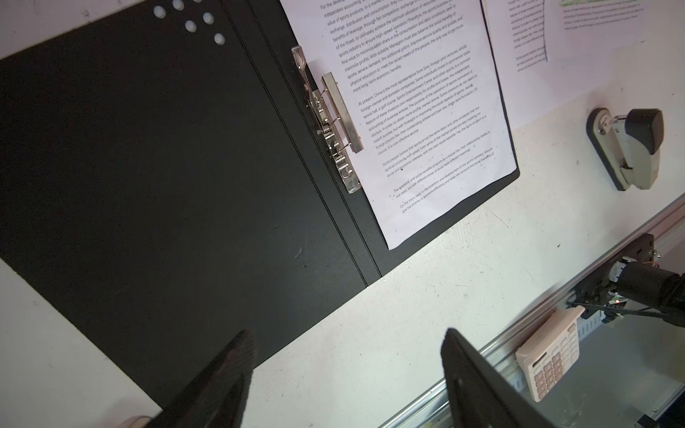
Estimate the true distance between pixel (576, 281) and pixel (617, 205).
Around 5.5 inches.
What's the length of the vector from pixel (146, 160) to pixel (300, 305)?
Around 7.5 inches.
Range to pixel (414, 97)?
Around 10.4 inches.
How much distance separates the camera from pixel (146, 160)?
Around 7.8 inches.
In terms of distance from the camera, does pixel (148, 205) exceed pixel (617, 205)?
No.
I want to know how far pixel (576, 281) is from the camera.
Around 16.4 inches.
